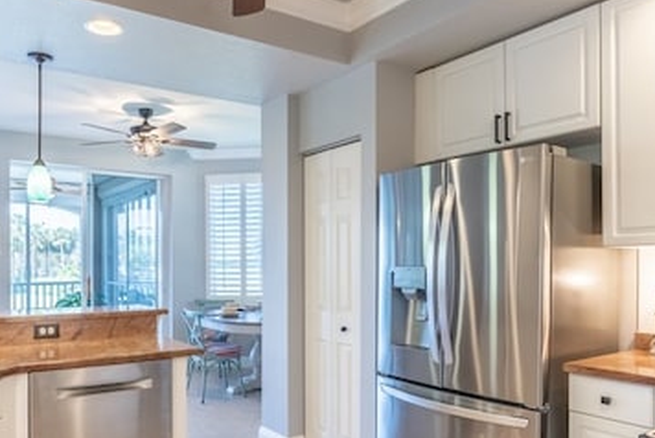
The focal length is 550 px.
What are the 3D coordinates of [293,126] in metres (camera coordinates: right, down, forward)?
(-0.24, -0.61, 3.83)

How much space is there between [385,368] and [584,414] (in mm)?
1016

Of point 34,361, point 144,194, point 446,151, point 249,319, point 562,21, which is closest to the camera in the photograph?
point 34,361

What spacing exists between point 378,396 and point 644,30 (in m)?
2.08

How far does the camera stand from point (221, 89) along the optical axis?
3.72 m

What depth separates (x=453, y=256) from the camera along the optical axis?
261 cm

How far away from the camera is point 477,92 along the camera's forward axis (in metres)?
3.02

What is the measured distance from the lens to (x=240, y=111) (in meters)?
5.16

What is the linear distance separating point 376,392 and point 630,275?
4.60 ft

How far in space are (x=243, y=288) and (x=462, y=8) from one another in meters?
4.44

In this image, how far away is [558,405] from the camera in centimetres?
231

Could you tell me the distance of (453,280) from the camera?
260cm

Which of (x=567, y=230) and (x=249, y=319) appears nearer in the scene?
(x=567, y=230)

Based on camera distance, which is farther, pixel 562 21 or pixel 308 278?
pixel 308 278

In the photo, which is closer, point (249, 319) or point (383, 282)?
point (383, 282)

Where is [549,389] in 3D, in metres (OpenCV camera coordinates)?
(0.92, 0.71, 2.28)

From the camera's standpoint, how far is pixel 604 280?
8.43ft

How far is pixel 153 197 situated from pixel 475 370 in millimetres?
4956

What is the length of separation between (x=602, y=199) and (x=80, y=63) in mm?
2857

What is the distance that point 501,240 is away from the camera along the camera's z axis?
2441 mm

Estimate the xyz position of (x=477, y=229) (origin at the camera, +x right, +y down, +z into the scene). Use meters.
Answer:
(0.67, 0.06, 2.53)

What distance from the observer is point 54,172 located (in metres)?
6.34

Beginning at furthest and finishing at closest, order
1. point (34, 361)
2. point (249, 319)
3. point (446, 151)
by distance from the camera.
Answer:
point (249, 319) → point (446, 151) → point (34, 361)
